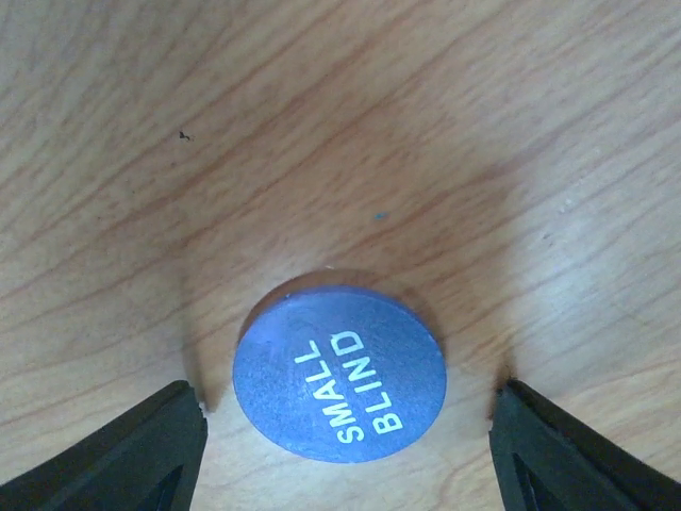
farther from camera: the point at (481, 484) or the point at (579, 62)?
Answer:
point at (481, 484)
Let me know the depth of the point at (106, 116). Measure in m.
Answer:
0.075
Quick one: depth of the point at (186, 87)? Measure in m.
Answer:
0.072
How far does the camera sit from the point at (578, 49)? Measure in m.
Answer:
0.067
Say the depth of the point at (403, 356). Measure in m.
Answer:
0.087
